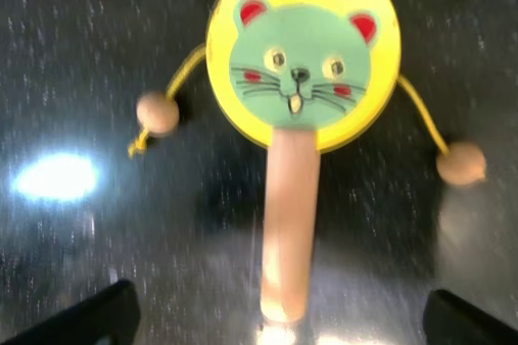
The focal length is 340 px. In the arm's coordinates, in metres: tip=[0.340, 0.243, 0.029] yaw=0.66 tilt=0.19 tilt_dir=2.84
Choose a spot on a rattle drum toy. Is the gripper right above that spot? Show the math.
Rattle drum toy: pixel (302, 71)
Where the gripper would land: (286, 289)
Offset right in the image: about 0.002 m
Offset up in the image: about 0.062 m
Image right, in the arm's axes = (cos(yaw), sin(yaw)) = (cos(0.66), sin(0.66)) = (0.790, 0.613)
Image up, in the arm's axes = (-sin(yaw), cos(yaw)) = (-0.613, 0.790)
Move = offset right * image right + offset up * image up = 0.002 * (0.790, 0.613) + 0.062 * (-0.613, 0.790) = (-0.036, 0.050) m
Goal = tip + move = (0.340, 0.243) + (-0.036, 0.050) = (0.304, 0.293) m
Length of the move = sqrt((-0.036)^2 + 0.050^2) = 0.062 m
Lined up (within 0.02 m)? 0.062 >= 0.02, so no
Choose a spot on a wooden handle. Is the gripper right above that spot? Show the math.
Wooden handle: pixel (287, 225)
Where the gripper would land: (286, 289)
Offset right in the image: about 0.000 m
Offset up in the image: about 0.021 m
Image right, in the arm's axes = (cos(yaw), sin(yaw)) = (cos(0.66), sin(0.66)) = (0.790, 0.613)
Image up, in the arm's axes = (-sin(yaw), cos(yaw)) = (-0.613, 0.790)
Move = offset right * image right + offset up * image up = 0.000 * (0.790, 0.613) + 0.021 * (-0.613, 0.790) = (-0.013, 0.017) m
Goal = tip + move = (0.340, 0.243) + (-0.013, 0.017) = (0.327, 0.260) m
Length of the move = sqrt((-0.013)^2 + 0.017^2) = 0.021 m
Lined up (within 0.02 m)? 0.021 >= 0.02, so no
